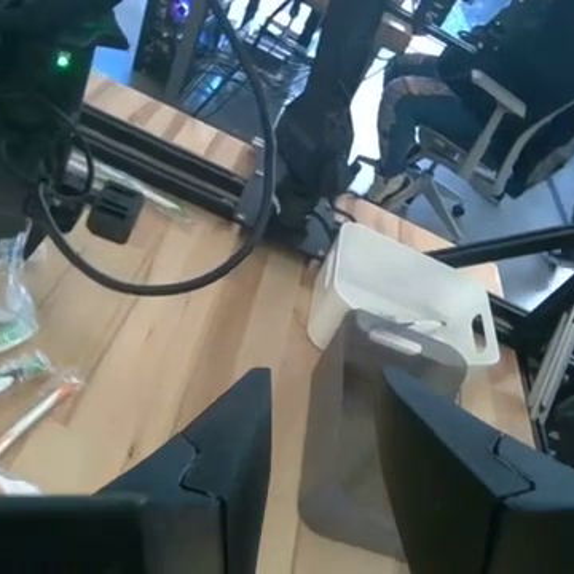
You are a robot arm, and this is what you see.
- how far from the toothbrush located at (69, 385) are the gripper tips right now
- 36.3 cm.
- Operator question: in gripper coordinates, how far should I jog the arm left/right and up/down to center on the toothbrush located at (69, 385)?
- Left: 18.5 cm; down: 15.8 cm.
